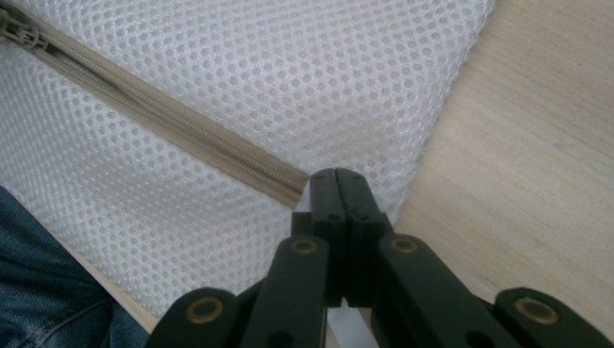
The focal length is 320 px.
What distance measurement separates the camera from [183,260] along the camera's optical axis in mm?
116

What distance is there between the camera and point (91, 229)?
0.127 metres

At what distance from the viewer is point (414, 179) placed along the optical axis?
11.2 cm

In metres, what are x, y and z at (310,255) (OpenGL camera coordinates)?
(0.001, -0.017, -0.063)

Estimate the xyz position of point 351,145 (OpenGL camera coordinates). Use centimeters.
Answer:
(1.5, 0.9, -10.5)

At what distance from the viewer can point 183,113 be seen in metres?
0.120

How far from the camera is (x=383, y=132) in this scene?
108 millimetres

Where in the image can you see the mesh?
[290,80]

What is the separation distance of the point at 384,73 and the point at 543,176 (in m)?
0.063

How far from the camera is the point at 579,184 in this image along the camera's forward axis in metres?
0.101

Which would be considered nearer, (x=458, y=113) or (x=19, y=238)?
(x=458, y=113)

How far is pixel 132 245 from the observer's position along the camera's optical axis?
0.123 meters

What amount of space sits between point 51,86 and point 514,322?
0.551ft

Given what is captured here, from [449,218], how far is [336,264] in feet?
0.185

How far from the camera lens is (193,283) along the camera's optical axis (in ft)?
0.346

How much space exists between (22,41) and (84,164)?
57 mm

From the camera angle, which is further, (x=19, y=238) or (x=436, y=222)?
(x=19, y=238)
